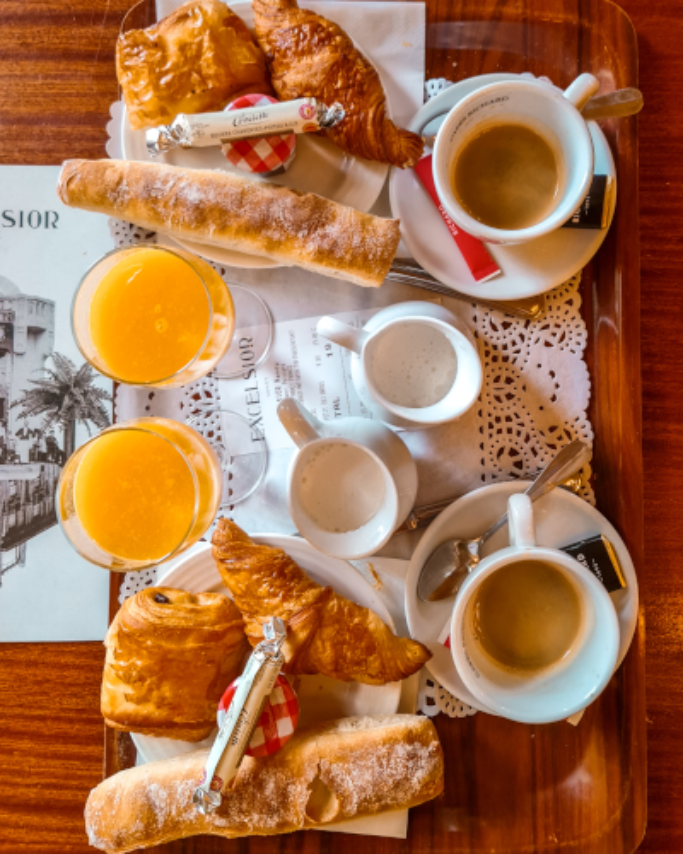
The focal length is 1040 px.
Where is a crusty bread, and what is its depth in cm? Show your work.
Position in the image: (274, 786)
Opposite edges: (86, 820), (441, 752)
Apparent span = √((441 - 86)² + (820 - 752)²) = 361 px
Physical span ≈ 22.1 cm
Distance from the camera = focal length · physical span / apparent span = 1040 · 22.1 / 361 = 63.7 cm
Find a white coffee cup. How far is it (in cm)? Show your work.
Position in the image: (552, 678)
Opposite edges: (519, 496), (548, 721)
Apparent span = √((548 - 519)² + (721 - 496)²) = 227 px
Physical span ≈ 13.4 cm
Distance from the camera = focal length · physical span / apparent span = 1040 · 13.4 / 227 = 61.4 cm
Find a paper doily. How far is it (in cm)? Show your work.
Position in the image: (504, 414)
Opposite edges: (120, 419), (586, 393)
Apparent span = √((586 - 120)² + (419 - 393)²) = 467 px
Physical span ≈ 30.7 cm
Distance from the camera = focal length · physical span / apparent span = 1040 · 30.7 / 467 = 68.4 cm
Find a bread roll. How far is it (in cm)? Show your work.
Position in the image: (238, 216)
Opposite edges: (60, 175), (395, 253)
Apparent span = √((395 - 60)² + (253 - 175)²) = 344 px
Physical span ≈ 21.1 cm
Distance from the camera = focal length · physical span / apparent span = 1040 · 21.1 / 344 = 63.8 cm
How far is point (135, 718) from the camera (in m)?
0.64
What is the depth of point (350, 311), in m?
0.68
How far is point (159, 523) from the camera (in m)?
0.64
